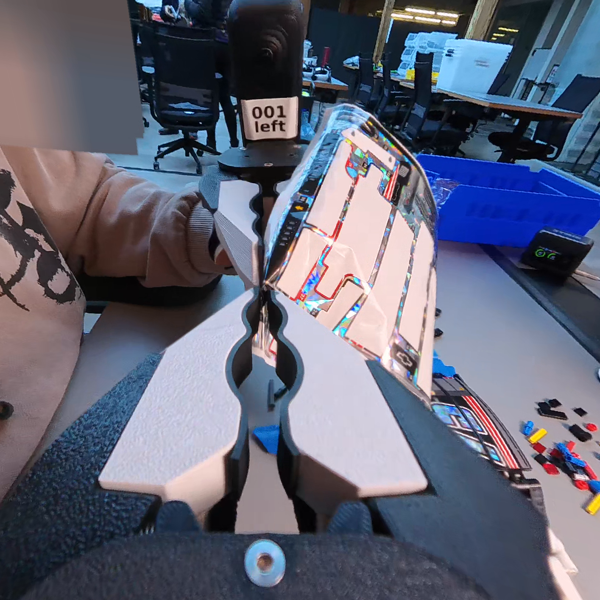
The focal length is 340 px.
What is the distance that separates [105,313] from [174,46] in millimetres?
2893

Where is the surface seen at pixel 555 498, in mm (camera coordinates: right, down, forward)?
(196, 155, 275)

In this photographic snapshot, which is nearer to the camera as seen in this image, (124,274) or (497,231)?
(124,274)

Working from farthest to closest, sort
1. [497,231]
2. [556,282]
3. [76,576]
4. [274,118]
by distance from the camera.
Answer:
1. [497,231]
2. [556,282]
3. [274,118]
4. [76,576]

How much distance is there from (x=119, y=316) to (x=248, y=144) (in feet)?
0.768

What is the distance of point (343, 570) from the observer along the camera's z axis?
0.047m

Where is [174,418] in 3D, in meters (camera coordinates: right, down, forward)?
(-0.028, 0.027, 0.072)

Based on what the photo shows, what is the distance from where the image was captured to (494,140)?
3.593 m

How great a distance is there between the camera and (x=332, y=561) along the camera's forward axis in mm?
48

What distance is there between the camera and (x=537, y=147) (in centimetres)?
346.9

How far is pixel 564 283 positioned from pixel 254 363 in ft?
1.775

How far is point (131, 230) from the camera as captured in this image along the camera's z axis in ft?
1.170

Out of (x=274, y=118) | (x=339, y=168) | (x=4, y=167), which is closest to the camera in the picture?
(x=339, y=168)

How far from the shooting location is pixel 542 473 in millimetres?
292

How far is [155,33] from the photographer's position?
2.426 metres

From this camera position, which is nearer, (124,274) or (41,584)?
(41,584)

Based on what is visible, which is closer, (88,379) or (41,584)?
(41,584)

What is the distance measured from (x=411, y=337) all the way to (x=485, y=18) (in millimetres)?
6167

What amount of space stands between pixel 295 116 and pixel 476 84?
15.570ft

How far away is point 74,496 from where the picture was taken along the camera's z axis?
0.055m

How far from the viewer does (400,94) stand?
4.282 m

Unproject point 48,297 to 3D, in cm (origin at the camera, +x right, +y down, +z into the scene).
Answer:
(-22.5, -0.2, 28.4)

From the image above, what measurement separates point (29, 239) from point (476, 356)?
468mm
